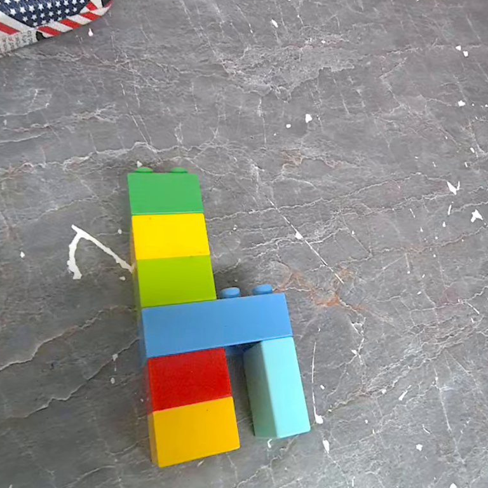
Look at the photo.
The blue brick @ column 230, row 322 — real length? Tell me briefly. Answer: It's 6cm long.
Please report the distance between the lens and the blue brick @ column 230, row 322. Tell me briefly. Answer: About 18cm from the camera.
